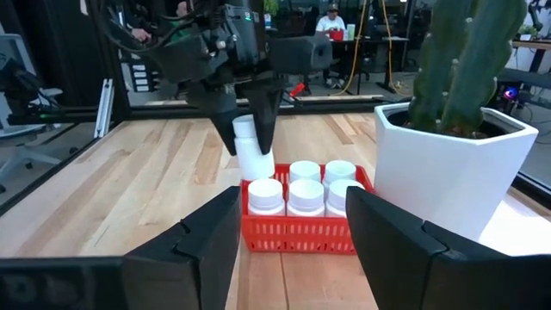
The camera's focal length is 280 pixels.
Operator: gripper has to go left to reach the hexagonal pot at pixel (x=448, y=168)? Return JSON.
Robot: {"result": false}
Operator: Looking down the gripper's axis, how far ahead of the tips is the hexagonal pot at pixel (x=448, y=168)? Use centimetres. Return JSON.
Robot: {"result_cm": 13.0}
